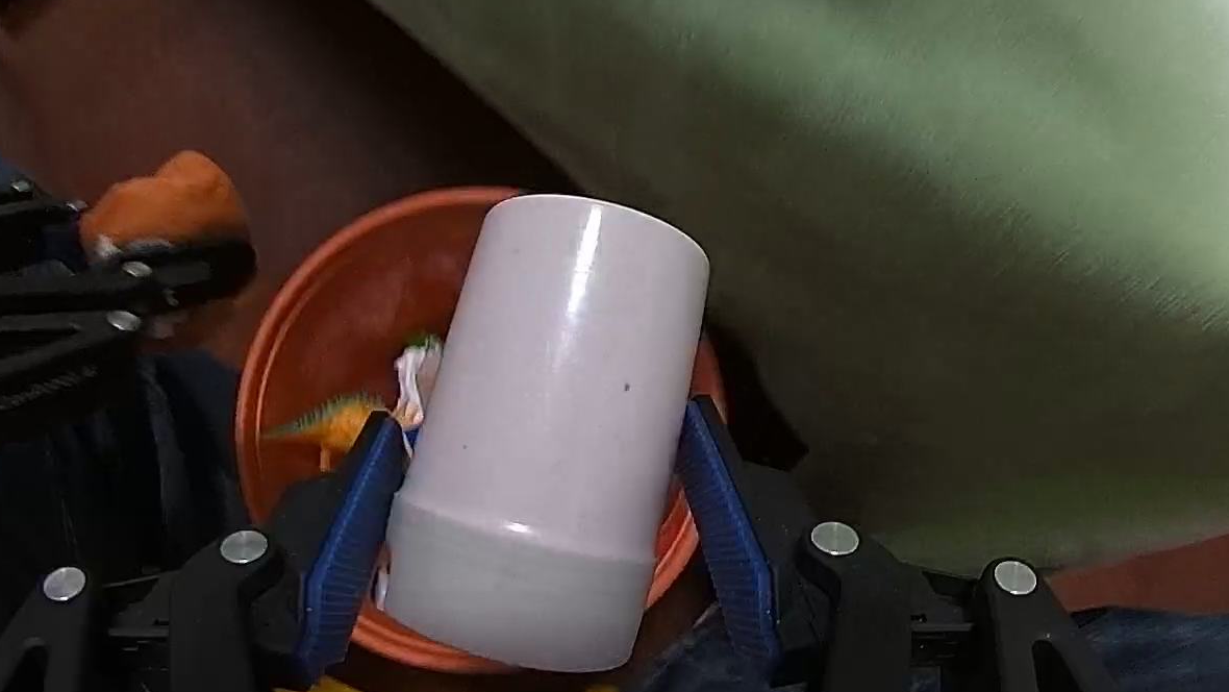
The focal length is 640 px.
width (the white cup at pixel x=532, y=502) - 4.2 centimeters
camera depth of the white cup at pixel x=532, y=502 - 9.2 centimeters
